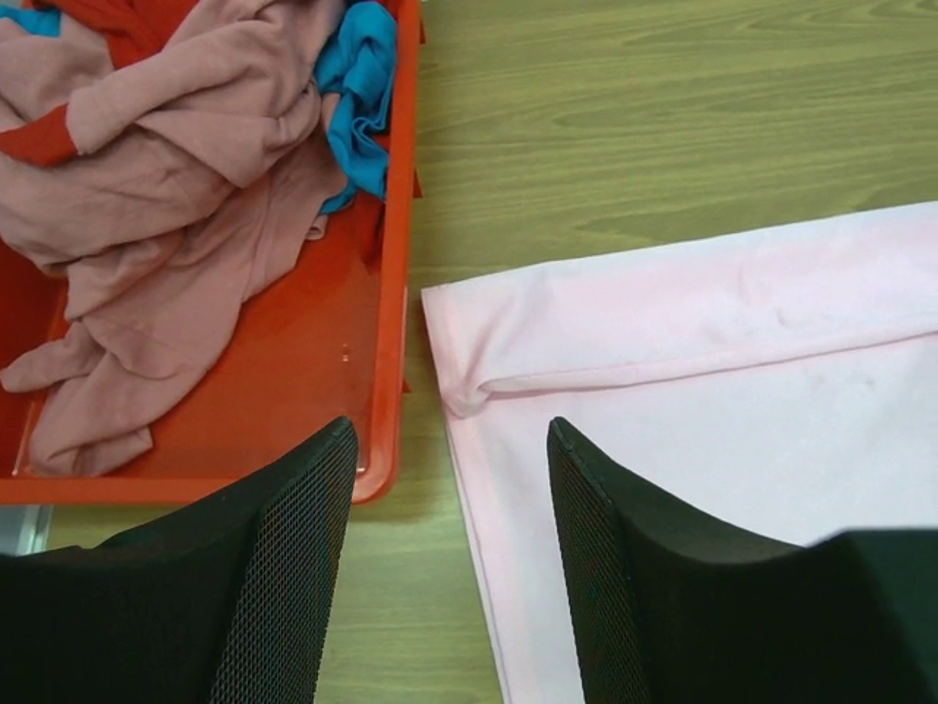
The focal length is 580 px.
What's the spacing between the jaw tips and the fabric near column 183, row 209?
274 mm.

What's the spacing between the jaw tips and the cloth near column 754, row 370?
277 mm.

